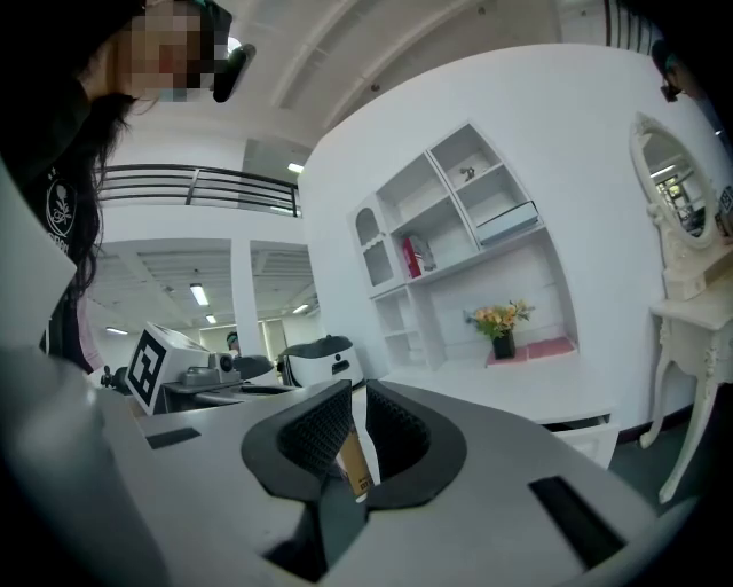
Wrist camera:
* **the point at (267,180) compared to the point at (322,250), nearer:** the point at (322,250)
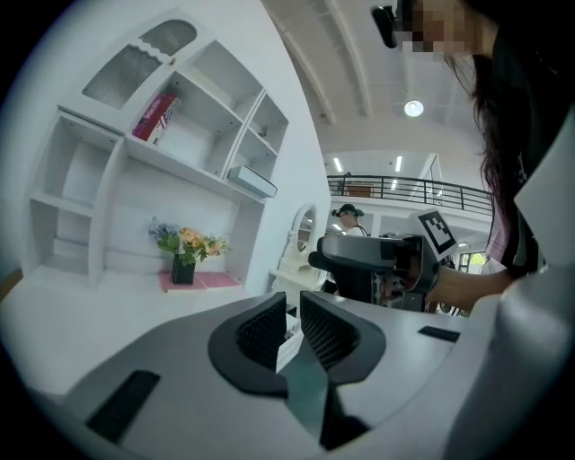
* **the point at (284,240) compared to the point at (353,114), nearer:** the point at (284,240)
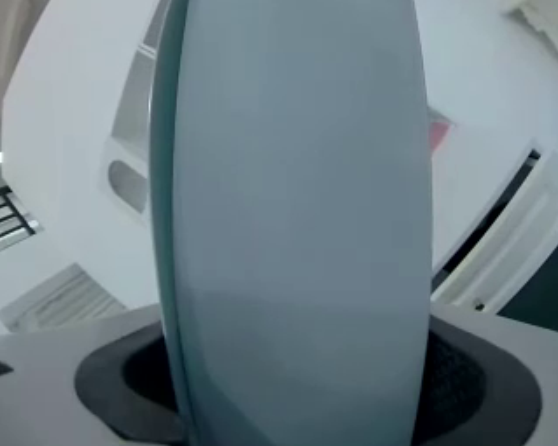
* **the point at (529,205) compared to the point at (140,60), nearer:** the point at (529,205)
